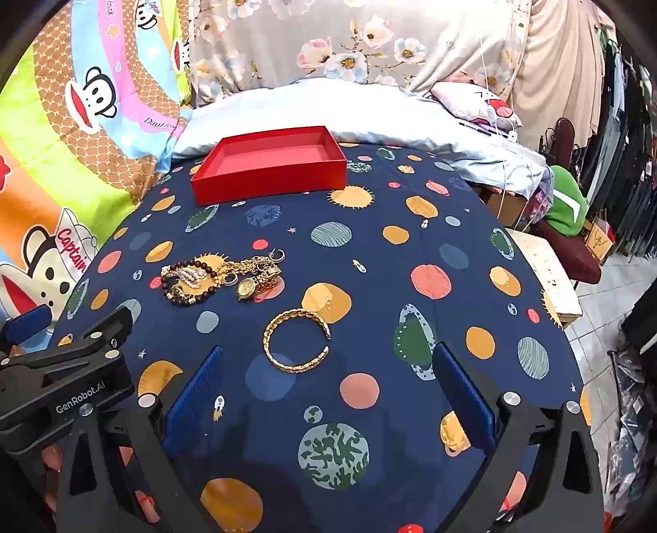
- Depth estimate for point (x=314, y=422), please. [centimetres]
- 17 cm
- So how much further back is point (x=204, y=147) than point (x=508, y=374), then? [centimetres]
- 33 cm
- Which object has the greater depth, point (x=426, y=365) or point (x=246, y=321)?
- point (x=246, y=321)
